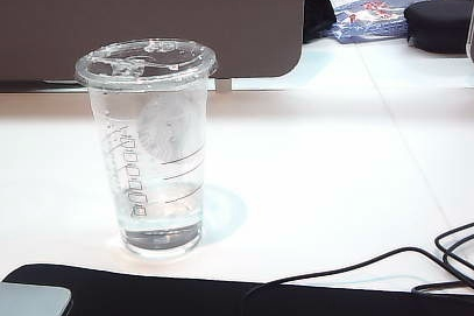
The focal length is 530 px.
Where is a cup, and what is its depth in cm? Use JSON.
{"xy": [147, 84], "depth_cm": 32.7}
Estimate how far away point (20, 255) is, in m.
0.419
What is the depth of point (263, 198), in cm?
47.3
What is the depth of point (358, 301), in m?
0.337
